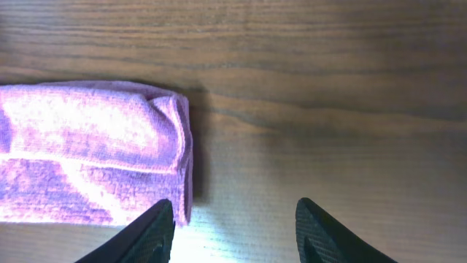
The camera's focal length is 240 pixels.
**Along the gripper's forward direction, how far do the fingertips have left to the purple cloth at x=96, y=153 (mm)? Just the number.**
75

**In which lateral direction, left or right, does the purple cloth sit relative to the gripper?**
left

